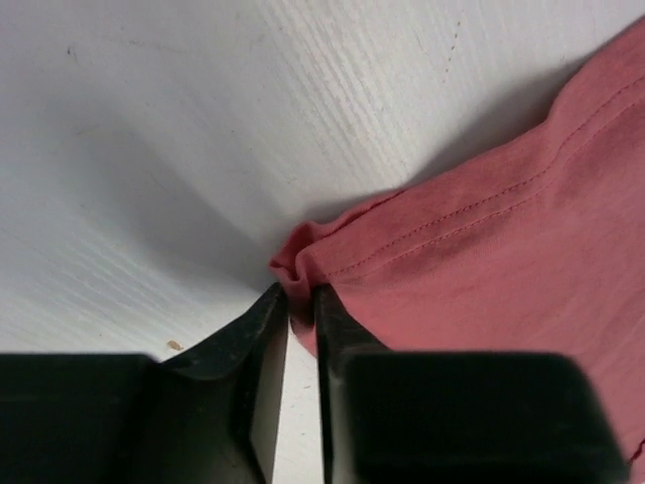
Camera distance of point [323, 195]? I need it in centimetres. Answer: 13.1
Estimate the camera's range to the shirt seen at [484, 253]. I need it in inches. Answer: 5.9
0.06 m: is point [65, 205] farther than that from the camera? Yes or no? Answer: yes
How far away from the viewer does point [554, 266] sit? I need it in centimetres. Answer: 17.6
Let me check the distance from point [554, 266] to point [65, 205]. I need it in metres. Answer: 0.192
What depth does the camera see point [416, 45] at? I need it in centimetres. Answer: 10.8
